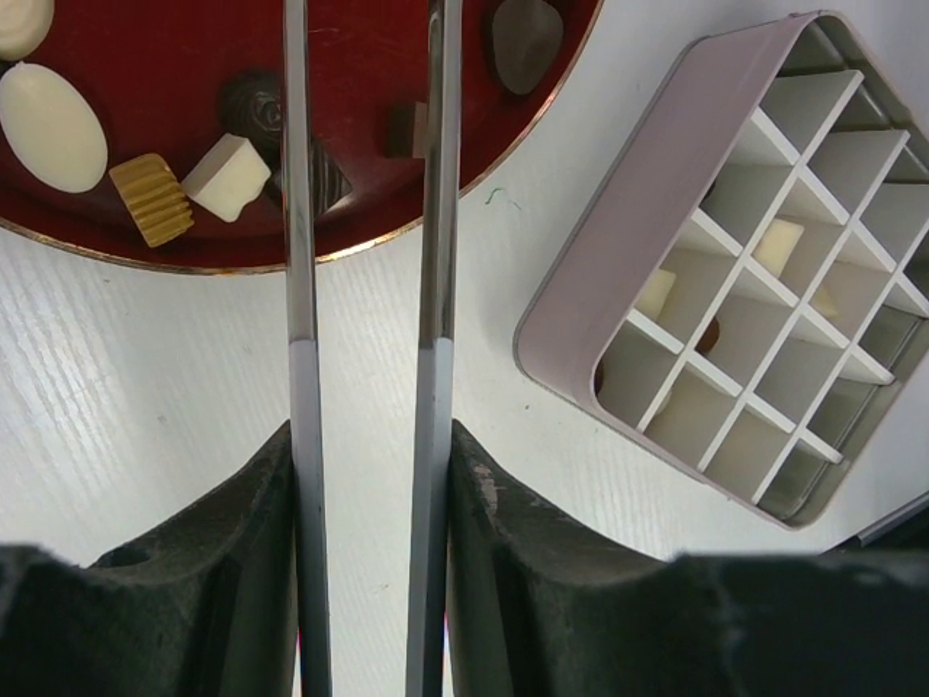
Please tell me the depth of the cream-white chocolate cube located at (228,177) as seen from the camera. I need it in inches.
Roughly 8.2 inches from the viewpoint.

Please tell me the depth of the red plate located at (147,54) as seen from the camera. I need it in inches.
Roughly 8.4 inches from the viewpoint.

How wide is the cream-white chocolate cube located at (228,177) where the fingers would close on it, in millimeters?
26 millimeters wide.

